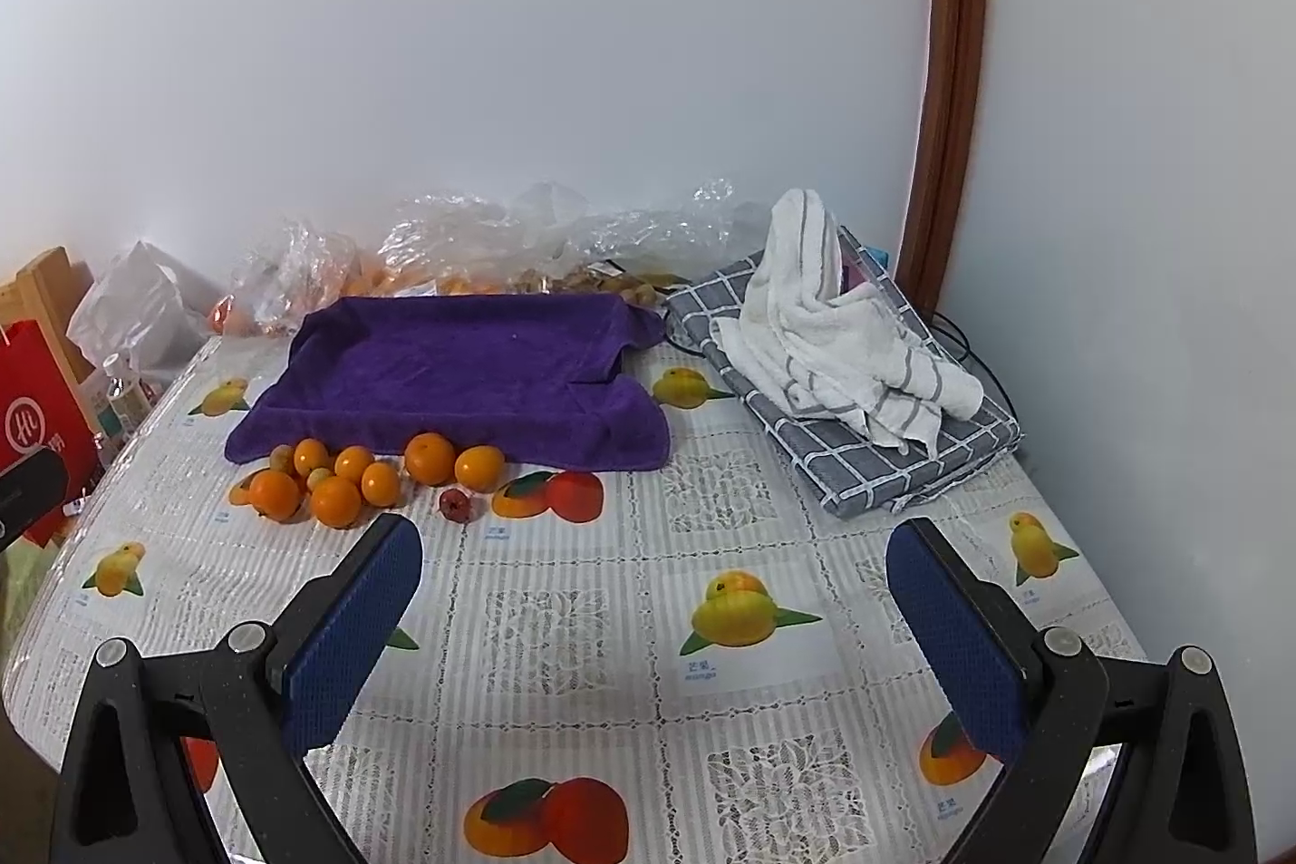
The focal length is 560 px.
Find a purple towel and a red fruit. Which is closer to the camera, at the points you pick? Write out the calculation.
Purple towel: pixel (519, 375), depth ≈ 51.8 cm
Red fruit: pixel (575, 494), depth ≈ 40.3 cm
Comparison: 40.3 < 51.8
Closer: red fruit
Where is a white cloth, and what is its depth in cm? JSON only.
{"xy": [826, 354], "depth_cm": 43.8}
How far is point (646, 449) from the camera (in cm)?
42.7
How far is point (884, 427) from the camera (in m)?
0.415
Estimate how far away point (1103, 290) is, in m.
0.396
